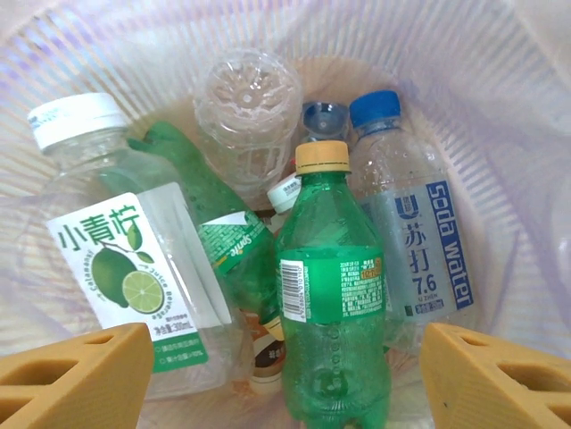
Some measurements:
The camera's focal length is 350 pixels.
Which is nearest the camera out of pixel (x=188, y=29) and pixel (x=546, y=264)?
Pixel (x=546, y=264)
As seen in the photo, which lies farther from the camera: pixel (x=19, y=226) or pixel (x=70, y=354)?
Pixel (x=19, y=226)
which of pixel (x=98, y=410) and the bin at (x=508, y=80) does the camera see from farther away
The bin at (x=508, y=80)
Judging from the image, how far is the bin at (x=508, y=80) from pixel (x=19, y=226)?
227 mm
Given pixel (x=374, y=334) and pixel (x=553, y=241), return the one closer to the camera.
Pixel (x=553, y=241)
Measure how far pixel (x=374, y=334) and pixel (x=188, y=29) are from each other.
187 mm
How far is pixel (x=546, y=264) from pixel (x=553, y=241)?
12 mm
